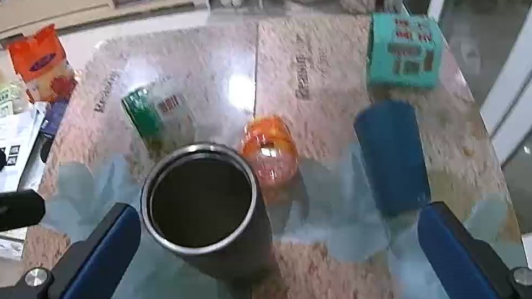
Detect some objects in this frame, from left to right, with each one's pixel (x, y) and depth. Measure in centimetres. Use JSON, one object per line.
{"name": "orange snack bag", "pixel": [40, 59], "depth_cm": 78.2}
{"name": "dark metal cup", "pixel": [203, 203], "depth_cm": 23.6}
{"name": "orange-capped plastic bottle", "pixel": [267, 144], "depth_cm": 33.1}
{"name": "dark blue cup", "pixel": [387, 132], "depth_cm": 33.3}
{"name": "teal box", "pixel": [404, 50], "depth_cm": 38.4}

